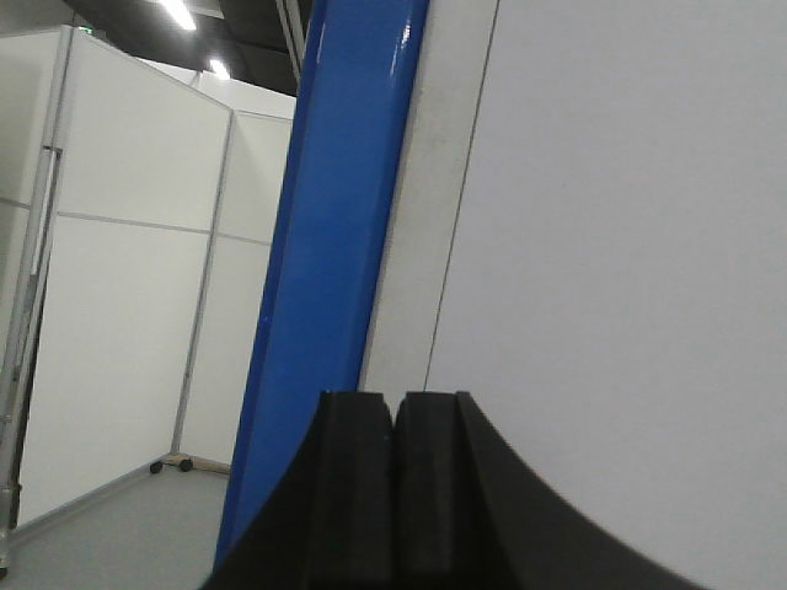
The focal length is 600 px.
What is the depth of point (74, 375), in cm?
212.9
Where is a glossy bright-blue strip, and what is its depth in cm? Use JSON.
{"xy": [364, 42], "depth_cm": 31.8}
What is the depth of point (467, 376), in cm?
32.7
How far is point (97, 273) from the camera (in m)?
2.15
